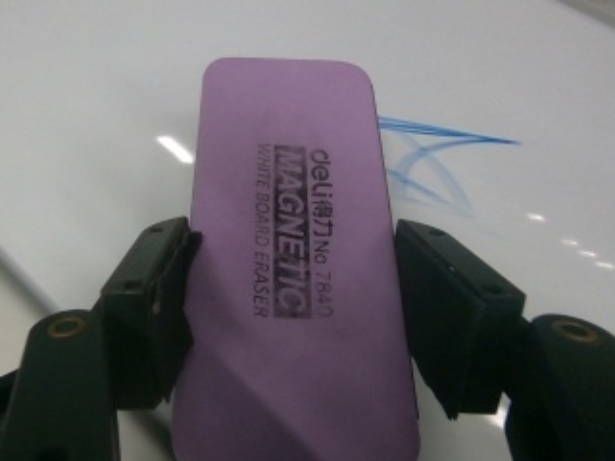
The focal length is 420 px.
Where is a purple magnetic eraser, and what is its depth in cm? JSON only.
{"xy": [296, 388], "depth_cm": 7.8}
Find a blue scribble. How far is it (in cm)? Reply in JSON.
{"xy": [410, 129], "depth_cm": 15.2}
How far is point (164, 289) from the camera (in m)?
0.074
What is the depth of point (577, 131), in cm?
15.4
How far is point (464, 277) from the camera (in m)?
0.071
